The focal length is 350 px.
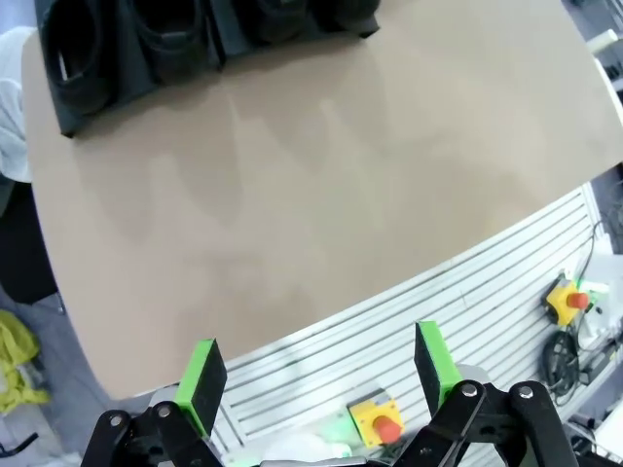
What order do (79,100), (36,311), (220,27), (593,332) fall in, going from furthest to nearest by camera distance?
(36,311) → (593,332) → (220,27) → (79,100)

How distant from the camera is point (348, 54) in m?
0.47

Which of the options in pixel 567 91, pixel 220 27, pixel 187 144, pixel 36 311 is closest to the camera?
pixel 220 27

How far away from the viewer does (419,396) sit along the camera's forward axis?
611 millimetres

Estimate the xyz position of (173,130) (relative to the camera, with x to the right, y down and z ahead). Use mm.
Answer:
(-183, -143, 416)

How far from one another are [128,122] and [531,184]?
2.074 feet

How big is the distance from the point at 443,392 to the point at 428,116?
0.48m

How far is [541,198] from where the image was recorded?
530 mm

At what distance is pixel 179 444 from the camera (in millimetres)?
85

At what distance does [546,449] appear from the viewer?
6.4 centimetres

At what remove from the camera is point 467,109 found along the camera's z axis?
0.51 m

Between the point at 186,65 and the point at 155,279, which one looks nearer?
the point at 186,65

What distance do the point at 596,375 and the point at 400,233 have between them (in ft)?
2.44

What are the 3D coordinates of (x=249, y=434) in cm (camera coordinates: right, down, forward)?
(-11.6, 33.6, 54.7)

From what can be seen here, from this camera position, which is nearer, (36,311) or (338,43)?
(338,43)

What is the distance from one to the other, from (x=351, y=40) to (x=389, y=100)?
113mm

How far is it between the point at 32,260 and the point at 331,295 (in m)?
0.89

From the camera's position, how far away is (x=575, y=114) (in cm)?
57.5

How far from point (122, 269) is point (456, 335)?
58.3 centimetres

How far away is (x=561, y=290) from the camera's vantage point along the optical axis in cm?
64.0

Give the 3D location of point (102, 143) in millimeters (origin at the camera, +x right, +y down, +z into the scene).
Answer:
(-281, -129, 395)

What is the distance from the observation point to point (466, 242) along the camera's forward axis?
0.49m
